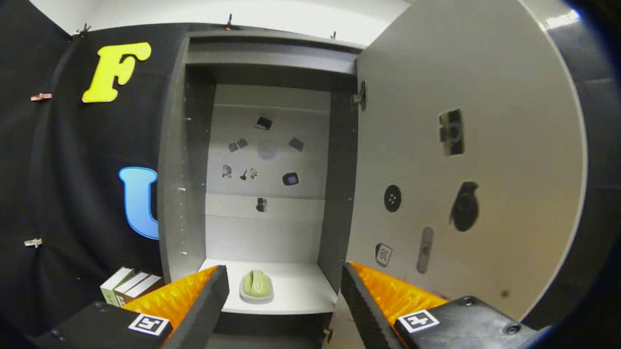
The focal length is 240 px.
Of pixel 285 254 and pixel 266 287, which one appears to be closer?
pixel 266 287

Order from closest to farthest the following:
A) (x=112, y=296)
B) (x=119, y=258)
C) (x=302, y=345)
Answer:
1. (x=112, y=296)
2. (x=302, y=345)
3. (x=119, y=258)

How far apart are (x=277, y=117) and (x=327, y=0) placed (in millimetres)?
894

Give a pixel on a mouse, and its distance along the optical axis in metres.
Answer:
[256,285], 0.471 metres

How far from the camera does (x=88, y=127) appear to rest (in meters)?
0.598

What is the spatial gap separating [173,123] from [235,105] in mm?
333

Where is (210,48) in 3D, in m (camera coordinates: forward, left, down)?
(0.338, 0.172, -0.258)

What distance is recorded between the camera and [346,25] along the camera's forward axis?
93.3 centimetres

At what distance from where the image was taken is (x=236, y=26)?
777 millimetres

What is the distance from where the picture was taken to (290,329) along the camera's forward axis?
54.5cm

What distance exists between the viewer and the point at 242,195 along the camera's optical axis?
65.5cm

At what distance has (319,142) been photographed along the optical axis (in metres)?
0.705

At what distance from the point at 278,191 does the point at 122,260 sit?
27.05 inches

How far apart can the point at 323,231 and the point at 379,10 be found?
1339 millimetres

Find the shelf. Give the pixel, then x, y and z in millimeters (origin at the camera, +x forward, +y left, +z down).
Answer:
(294, 293), at (493, 30, 320)

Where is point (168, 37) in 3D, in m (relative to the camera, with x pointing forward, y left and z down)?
(0.692, 0.566, -0.652)

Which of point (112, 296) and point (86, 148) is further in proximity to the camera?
point (86, 148)

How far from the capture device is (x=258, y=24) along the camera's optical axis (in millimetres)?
814

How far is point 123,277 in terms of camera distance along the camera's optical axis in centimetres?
43.6
